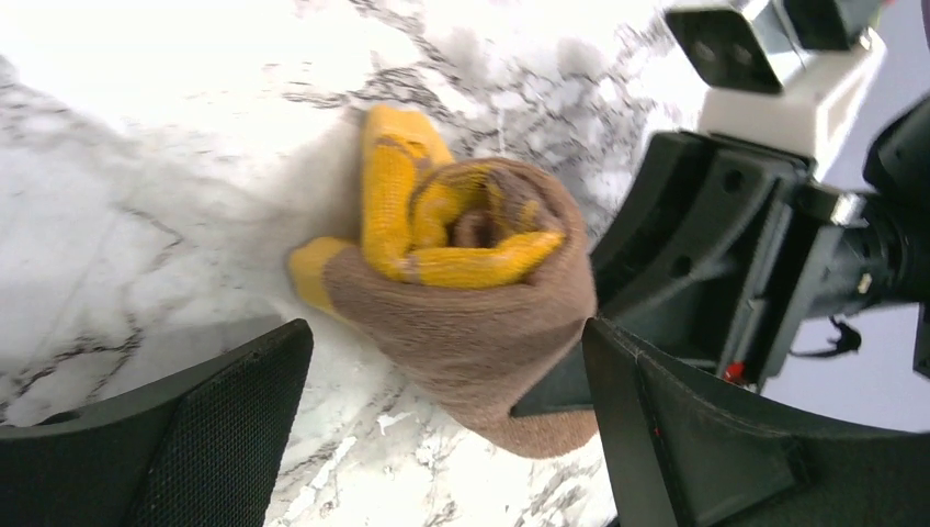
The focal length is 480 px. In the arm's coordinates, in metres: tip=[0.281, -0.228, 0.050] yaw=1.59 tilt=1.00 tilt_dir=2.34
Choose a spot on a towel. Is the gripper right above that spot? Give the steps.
Towel: pixel (463, 282)
Going straight down, the gripper lands at: (446, 328)
Offset right in the image ≈ -0.015 m, ignoring height (the point only appears right of the landing spot because of the viewpoint)
Offset up in the image ≈ 0.021 m
Image right, in the arm's axes = (cos(yaw), sin(yaw)) = (cos(1.59), sin(1.59)) = (-0.019, 1.000)
Image up, in the arm's axes = (-sin(yaw), cos(yaw)) = (-1.000, -0.019)
Move = offset right × image right + offset up × image up = -0.015 × (-0.019, 1.000) + 0.021 × (-1.000, -0.019) = (-0.021, -0.015) m
New position = tip + move = (0.281, -0.228) + (-0.021, -0.015) = (0.260, -0.243) m
Distance to move = √((-0.021)² + (-0.015)²) = 0.026 m
Lined up (within 0.02 m)? 0.026 ≥ 0.02, so no
